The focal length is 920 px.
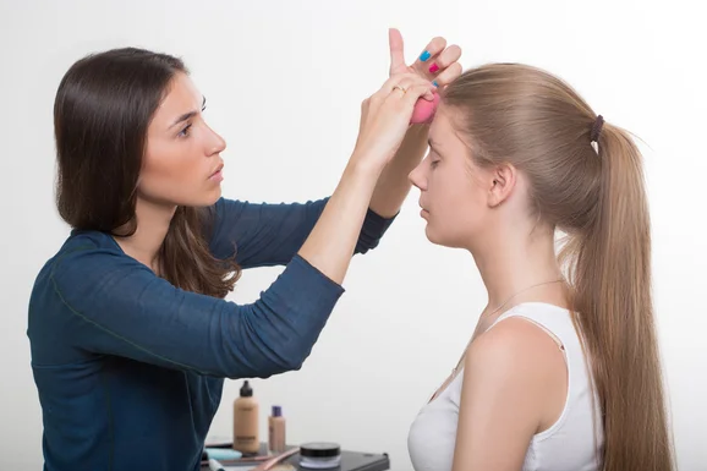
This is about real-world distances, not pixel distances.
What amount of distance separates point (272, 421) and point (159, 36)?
144cm

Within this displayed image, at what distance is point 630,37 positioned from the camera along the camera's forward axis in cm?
288

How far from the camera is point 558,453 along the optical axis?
1191 mm

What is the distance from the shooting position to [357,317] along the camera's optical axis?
9.80ft

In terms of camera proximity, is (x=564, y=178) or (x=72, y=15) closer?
(x=564, y=178)

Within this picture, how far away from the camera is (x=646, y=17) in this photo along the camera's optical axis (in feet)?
9.41

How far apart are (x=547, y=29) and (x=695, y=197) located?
701 mm

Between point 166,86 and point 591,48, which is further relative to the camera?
point 591,48

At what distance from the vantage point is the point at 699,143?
2849 millimetres

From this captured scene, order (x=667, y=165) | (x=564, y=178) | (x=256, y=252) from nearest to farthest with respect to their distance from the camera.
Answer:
(x=564, y=178) < (x=256, y=252) < (x=667, y=165)

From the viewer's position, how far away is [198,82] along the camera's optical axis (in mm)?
3085

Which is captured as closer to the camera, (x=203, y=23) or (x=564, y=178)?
(x=564, y=178)

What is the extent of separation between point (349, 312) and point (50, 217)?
104 cm

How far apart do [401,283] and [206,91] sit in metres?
0.92

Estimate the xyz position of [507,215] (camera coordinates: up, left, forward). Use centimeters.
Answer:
(3, -22, 132)

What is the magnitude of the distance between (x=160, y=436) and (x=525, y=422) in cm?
59

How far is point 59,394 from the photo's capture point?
137cm

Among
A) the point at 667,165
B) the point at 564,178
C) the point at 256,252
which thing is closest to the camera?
the point at 564,178

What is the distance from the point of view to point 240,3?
3.07m

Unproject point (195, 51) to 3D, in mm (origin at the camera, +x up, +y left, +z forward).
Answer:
(615, 531, 3075)

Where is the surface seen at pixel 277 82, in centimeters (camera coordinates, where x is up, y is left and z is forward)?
(51, 25, 305)

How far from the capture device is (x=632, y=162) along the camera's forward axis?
51.3 inches

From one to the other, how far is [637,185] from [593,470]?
0.40m
